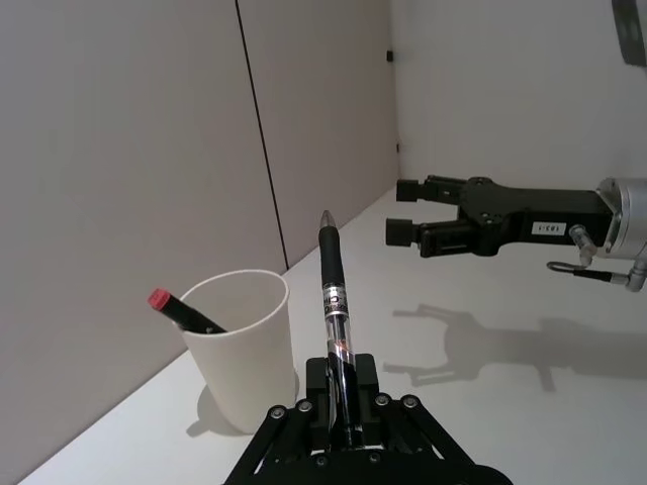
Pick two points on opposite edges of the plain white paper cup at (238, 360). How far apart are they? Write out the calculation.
True size: about 13.5 cm
Edges: (232, 272), (244, 432)
Apparent size = sqrt((244 - 232)^2 + (432 - 272)^2) = 160 px
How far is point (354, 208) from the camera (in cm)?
70.1
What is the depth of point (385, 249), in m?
0.597
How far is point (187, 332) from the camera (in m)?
0.274
